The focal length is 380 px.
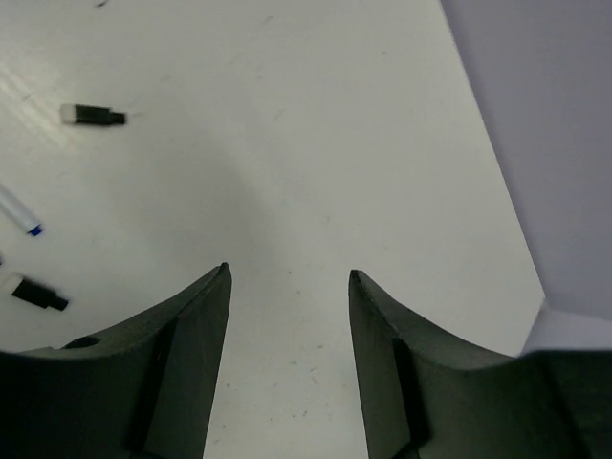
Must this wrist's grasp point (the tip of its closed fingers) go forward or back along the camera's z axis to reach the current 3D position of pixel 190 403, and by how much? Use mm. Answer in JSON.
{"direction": "back", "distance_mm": 50}

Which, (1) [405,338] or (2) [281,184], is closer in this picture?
(1) [405,338]

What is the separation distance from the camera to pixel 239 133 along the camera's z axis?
34.8 cm

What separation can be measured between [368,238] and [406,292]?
0.116m

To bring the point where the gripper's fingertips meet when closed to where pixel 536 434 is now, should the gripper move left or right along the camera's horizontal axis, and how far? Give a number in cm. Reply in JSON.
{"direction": "right", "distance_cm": 2.8}

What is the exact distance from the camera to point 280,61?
0.367 meters

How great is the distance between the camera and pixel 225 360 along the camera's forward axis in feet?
1.188

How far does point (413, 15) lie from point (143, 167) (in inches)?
15.61

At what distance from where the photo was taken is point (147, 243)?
30.8 cm

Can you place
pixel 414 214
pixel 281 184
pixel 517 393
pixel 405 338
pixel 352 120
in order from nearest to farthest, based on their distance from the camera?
pixel 517 393 < pixel 405 338 < pixel 281 184 < pixel 352 120 < pixel 414 214

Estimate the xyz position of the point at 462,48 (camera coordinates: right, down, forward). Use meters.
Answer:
(0.231, -0.269, 0.544)

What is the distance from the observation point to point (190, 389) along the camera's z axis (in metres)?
0.099

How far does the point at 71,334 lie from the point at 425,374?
0.301 metres

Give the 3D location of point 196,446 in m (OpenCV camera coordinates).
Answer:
(-0.031, 0.061, 0.106)

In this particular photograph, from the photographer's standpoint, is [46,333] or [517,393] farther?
[46,333]

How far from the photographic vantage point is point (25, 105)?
25.0 cm

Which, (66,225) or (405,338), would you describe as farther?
(66,225)

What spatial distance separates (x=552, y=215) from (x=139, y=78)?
2.306ft

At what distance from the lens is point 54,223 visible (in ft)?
0.874

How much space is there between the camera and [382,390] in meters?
0.086

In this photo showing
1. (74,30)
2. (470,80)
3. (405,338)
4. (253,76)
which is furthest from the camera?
(470,80)

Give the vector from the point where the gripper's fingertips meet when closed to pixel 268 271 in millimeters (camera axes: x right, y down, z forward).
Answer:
(-31, 22, 233)

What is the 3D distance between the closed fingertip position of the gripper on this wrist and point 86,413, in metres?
0.097

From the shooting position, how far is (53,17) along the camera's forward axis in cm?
25.4

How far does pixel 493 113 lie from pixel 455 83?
94 millimetres

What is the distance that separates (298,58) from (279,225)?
0.170 m

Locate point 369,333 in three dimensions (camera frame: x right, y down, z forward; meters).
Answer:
(0.018, 0.028, 0.102)
